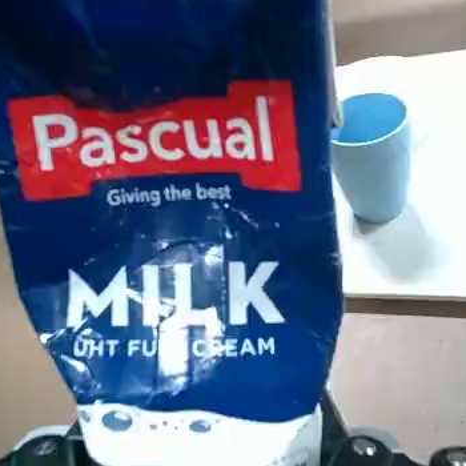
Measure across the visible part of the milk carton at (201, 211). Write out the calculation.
Physical size ≈ 6.5 cm
Opposite edges: (3, 227), (333, 201)
Apparent size = √((333 − 3)² + (227 − 201)²) = 331 px
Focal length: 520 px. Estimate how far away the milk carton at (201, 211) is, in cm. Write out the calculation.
Distance from the camera = focal length × physical size / apparent size = 520 × 6.5 / 331 = 10.2 cm
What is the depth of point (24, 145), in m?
0.10
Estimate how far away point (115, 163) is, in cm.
9.8
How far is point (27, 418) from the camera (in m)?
0.46
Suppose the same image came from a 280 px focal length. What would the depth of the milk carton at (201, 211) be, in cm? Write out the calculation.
Distance from the camera = focal length × physical size / apparent size = 280 × 6.5 / 331 = 5.5 cm
